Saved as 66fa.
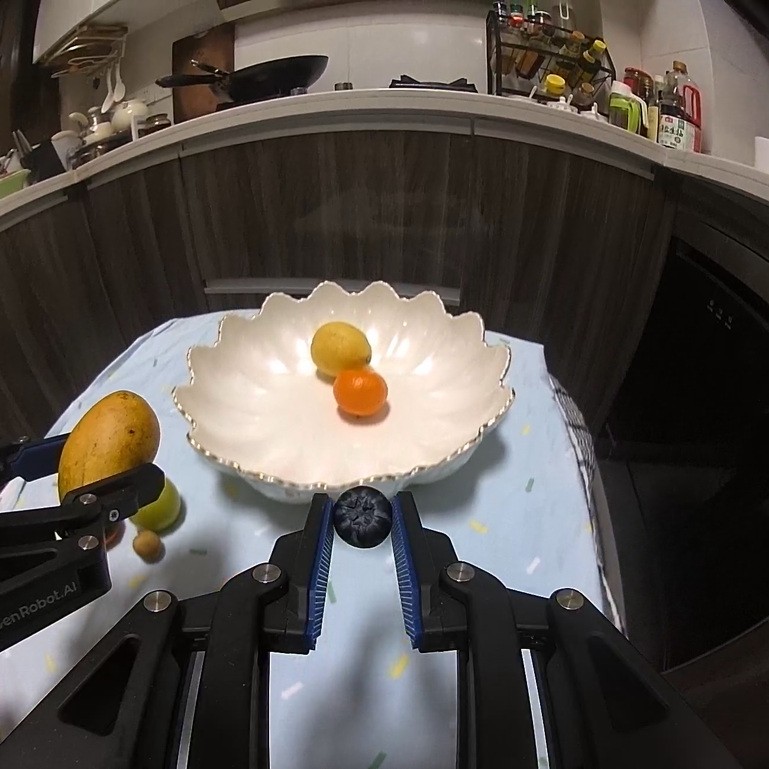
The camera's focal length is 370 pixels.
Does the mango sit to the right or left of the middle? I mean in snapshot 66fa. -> Left.
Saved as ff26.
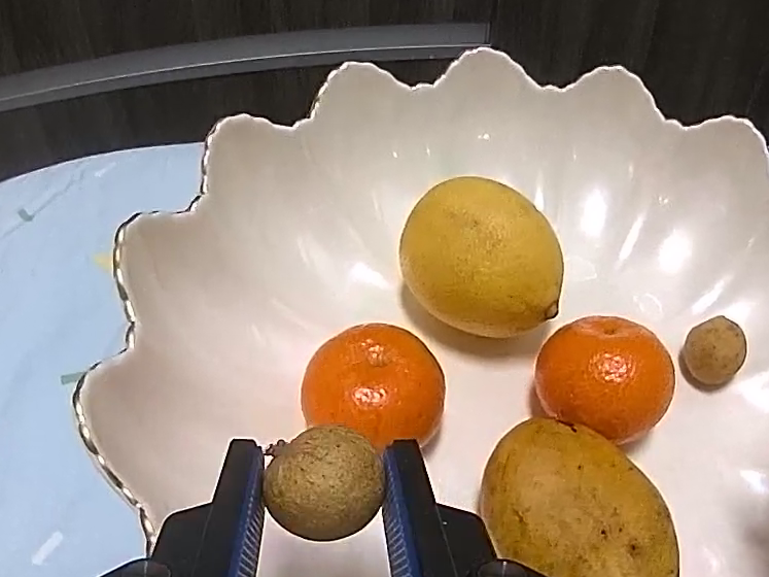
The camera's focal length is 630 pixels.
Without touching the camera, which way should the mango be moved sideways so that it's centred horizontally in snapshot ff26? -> Left.
